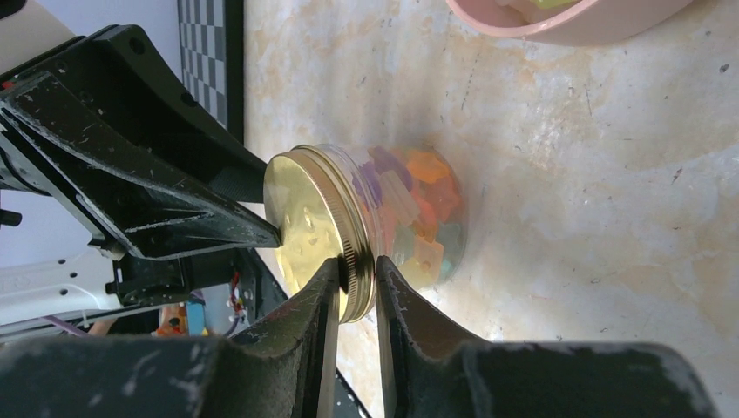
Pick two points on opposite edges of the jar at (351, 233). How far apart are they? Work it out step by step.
Actual size ≈ 9.0 cm
Edge pixels: (281, 233), (465, 233)
Size in pixels = 465 - 281 = 184 px
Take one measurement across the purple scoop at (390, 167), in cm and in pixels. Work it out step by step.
Actual size ≈ 2.2 cm
Edge pixels: (370, 154), (411, 181)
Size in pixels = √((411 - 370)² + (181 - 154)²) = 49 px
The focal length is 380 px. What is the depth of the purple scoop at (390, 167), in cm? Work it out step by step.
Depth = focal length × actual size / size in pixels = 380 × 2.2 / 49 = 17.1 cm
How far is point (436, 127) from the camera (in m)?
0.19
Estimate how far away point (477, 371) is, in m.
0.04
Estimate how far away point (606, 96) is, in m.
0.12
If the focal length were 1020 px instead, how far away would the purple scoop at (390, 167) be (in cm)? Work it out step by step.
Depth = focal length × actual size / size in pixels = 1020 × 2.2 / 49 = 45.8 cm
